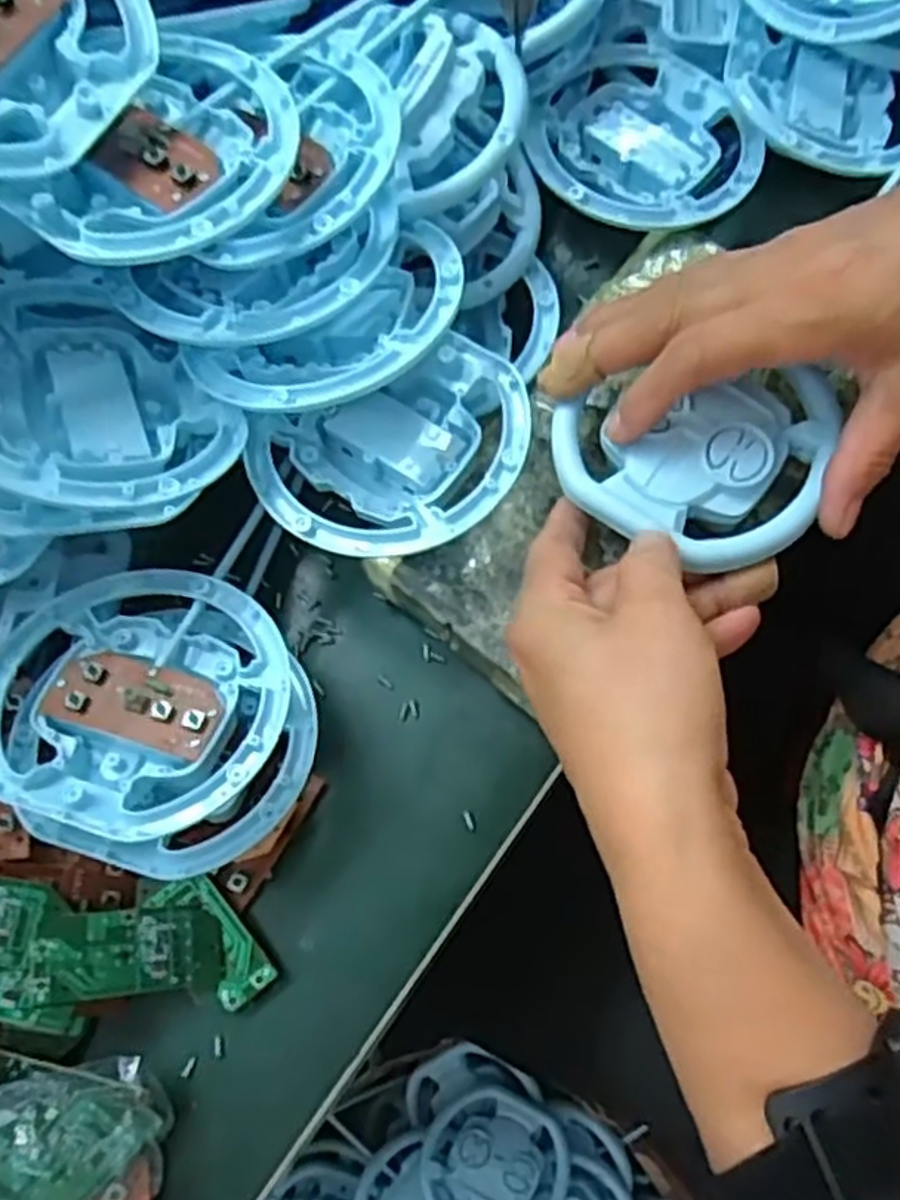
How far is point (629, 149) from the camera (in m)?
0.397
